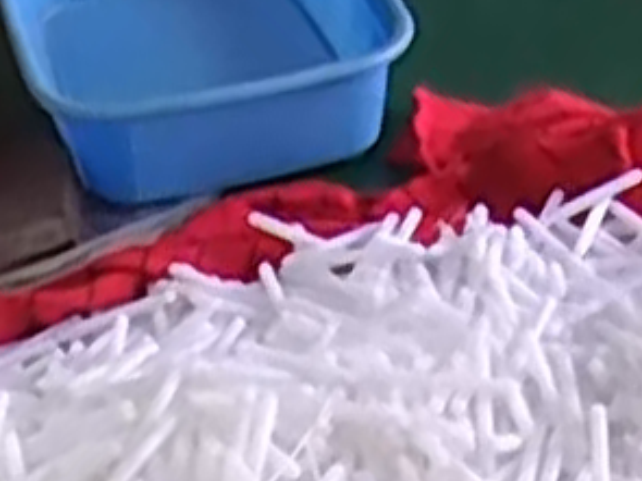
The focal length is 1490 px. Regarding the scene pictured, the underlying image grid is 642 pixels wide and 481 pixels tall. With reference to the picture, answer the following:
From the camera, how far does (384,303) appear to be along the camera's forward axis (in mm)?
652

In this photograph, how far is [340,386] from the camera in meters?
0.58

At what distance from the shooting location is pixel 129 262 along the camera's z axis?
69.1cm

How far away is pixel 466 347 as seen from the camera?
598 millimetres

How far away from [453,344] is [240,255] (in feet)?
0.47

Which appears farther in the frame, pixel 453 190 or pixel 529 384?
pixel 453 190

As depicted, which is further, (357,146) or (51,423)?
(357,146)

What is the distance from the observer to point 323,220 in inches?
28.86

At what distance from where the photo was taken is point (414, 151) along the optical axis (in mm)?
781

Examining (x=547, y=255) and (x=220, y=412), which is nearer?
(x=220, y=412)

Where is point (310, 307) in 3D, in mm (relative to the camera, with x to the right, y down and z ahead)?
(-5, 29, 651)

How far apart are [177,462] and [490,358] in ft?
0.44

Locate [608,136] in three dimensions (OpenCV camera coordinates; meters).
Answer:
(0.141, -0.051, 0.736)

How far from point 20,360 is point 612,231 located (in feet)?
0.94

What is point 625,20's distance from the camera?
1.04 meters

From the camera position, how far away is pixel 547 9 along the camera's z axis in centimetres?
108.5

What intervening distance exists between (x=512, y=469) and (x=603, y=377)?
62mm

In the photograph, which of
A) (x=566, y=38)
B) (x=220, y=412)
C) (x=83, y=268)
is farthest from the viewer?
(x=566, y=38)

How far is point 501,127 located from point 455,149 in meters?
0.03

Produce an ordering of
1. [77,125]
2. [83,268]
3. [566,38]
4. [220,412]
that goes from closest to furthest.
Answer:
[220,412]
[83,268]
[77,125]
[566,38]

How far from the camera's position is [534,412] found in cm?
58.4

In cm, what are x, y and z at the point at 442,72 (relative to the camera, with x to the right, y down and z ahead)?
(9.7, -13.4, 118.9)

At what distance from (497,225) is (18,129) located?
0.27 meters
